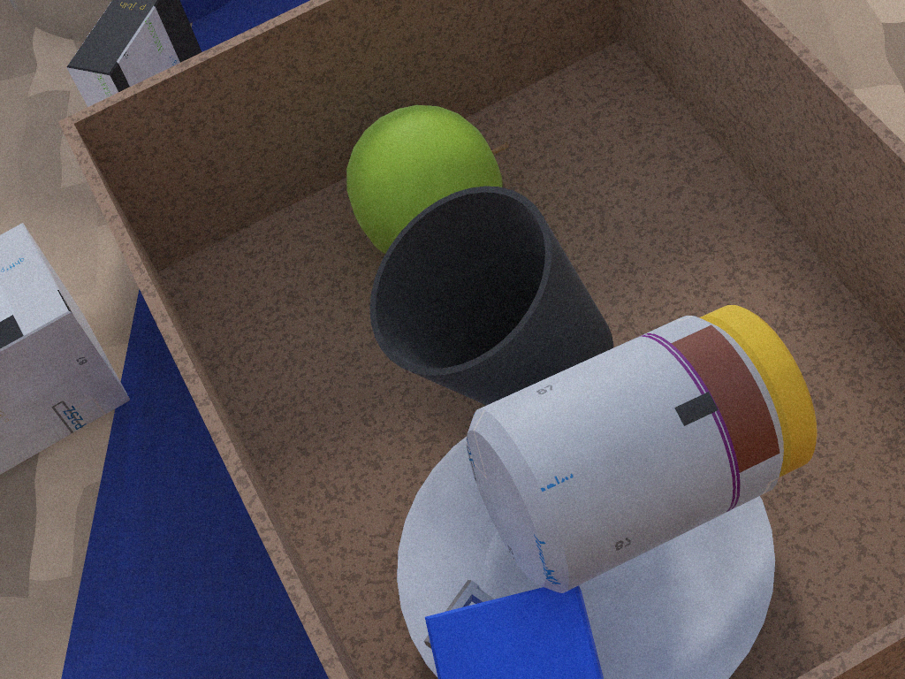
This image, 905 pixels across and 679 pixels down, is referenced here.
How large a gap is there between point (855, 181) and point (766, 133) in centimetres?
7.3

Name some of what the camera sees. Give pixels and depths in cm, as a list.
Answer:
- jar (641, 444): 50.7 cm

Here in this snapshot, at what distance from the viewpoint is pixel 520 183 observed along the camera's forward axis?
0.750 m

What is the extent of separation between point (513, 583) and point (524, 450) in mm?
135

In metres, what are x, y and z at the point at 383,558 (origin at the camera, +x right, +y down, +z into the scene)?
(-0.031, 0.099, 0.641)

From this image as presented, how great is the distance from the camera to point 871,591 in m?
0.595

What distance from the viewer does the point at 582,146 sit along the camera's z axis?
0.757 m

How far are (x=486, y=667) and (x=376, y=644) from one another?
9.4 cm

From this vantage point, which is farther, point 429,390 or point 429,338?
point 429,390

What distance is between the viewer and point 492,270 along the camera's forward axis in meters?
0.637

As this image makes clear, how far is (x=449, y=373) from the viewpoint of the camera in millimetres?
564

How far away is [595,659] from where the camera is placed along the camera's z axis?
1.750 ft

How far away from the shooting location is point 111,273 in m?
0.767

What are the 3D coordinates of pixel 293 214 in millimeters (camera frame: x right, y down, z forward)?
(-85, -67, 764)

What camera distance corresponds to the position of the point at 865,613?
0.591 m

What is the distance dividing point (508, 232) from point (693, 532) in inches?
6.02

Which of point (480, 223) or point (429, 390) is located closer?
point (480, 223)

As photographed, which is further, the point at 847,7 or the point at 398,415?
the point at 847,7
